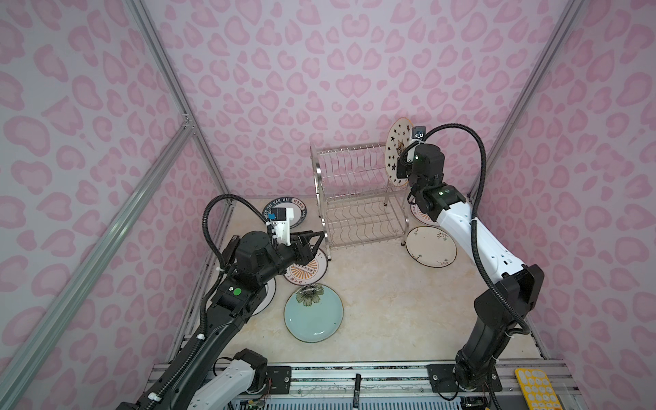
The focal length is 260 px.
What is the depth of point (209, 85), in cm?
87.8
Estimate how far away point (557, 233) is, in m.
0.808
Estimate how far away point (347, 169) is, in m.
1.159
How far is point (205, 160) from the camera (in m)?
1.066
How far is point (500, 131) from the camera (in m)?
1.009
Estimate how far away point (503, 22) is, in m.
0.748
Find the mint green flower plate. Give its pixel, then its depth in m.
(313, 313), 0.859 m
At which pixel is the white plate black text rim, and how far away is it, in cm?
(299, 209), 117.2 cm
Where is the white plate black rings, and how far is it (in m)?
(271, 287), 0.931 m
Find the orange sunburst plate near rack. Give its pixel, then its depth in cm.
(297, 274), 96.7 cm
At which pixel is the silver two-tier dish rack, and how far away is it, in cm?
(360, 202), 113.9 cm
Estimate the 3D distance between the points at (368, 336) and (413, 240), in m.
0.431
